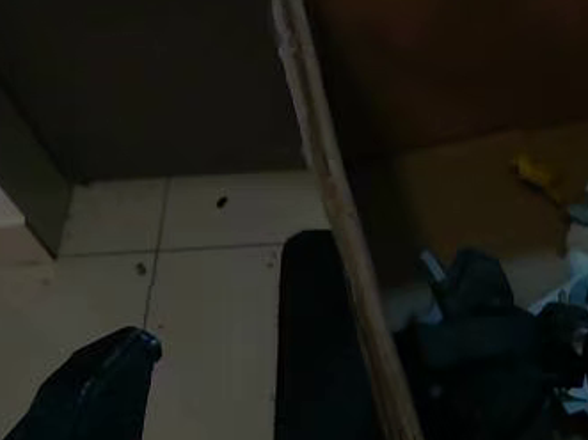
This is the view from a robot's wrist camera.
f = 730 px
Query: What's the depth of the spot at pixel column 219, row 235 in this frame?
Result: about 103.1 centimeters
Query: What's the depth of the spot at pixel column 22, row 430 in this frame?
Result: about 8.0 centimeters
Query: What's the depth of the spot at pixel column 15, row 158 in this frame?
Result: about 97.4 centimeters
Query: What's the depth of the spot at pixel column 196, row 208 in this frame?
Result: about 106.5 centimeters
Query: What's the depth of the spot at pixel column 25, row 320 in this frame?
Result: about 100.6 centimeters
Query: What's the depth of the spot at pixel column 48, row 293 in this frame?
Result: about 102.6 centimeters
